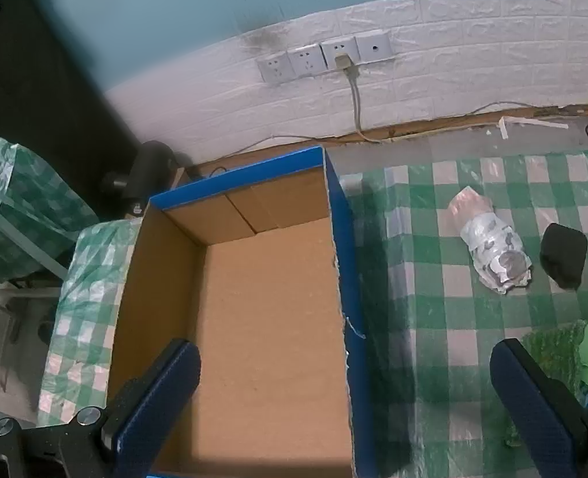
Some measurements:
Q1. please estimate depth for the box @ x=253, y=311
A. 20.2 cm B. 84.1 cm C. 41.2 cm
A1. C

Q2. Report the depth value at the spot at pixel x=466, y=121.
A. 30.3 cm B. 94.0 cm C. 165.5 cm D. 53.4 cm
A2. B

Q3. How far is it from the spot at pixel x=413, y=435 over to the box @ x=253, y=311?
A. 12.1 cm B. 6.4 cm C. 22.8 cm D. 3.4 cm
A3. C

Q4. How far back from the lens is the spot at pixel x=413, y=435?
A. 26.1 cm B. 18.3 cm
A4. A

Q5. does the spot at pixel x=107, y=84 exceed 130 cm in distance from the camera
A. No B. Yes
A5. A

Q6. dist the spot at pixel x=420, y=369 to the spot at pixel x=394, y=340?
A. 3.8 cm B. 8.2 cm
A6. A

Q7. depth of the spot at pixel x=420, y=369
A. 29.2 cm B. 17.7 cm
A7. A

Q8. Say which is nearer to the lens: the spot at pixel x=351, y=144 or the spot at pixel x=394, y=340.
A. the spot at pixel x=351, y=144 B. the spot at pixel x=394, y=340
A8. B

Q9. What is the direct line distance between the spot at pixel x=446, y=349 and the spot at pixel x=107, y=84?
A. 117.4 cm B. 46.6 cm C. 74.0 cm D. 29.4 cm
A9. A

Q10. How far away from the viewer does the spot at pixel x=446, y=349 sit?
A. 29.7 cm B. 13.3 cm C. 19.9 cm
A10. A

